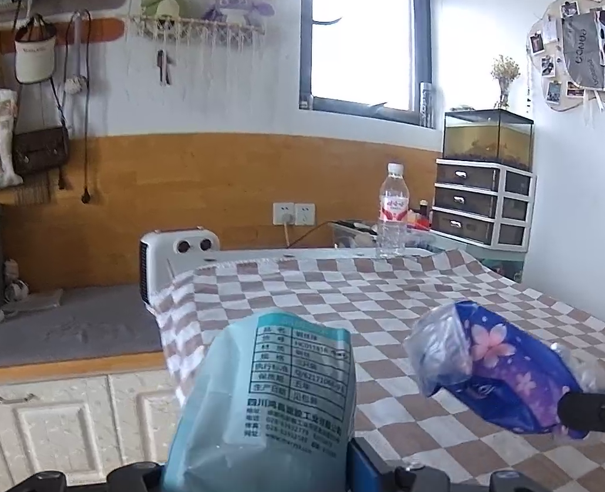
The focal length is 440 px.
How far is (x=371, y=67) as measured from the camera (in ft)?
5.998

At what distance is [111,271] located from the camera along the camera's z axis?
4.803 ft

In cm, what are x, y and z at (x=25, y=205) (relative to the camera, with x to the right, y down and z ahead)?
(-94.4, -19.0, 130.6)

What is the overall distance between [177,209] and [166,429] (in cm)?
78.4

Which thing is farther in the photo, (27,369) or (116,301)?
(116,301)

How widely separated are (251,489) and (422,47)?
2.135m

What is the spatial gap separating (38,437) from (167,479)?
1133 mm

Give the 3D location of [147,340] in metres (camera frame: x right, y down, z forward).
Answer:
(-0.381, 0.223, 1.015)

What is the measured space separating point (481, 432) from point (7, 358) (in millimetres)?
1035

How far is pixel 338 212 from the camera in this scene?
1753 mm

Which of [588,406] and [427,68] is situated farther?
[427,68]

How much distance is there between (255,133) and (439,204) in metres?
0.720

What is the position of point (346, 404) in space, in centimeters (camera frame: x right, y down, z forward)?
(1.4, 5.0, 13.2)

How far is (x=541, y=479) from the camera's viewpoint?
244mm

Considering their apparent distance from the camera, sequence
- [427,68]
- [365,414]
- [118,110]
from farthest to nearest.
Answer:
[427,68] > [118,110] > [365,414]

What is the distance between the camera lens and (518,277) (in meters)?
1.463

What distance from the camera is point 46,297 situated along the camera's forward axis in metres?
1.284

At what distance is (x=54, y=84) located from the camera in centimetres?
128.1

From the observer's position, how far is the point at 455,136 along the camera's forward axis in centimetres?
153.8

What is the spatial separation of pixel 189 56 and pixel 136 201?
563 millimetres

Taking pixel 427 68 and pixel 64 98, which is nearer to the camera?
pixel 64 98

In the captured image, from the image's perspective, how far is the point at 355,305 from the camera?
24.72 inches

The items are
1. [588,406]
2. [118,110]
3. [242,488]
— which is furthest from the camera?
[118,110]
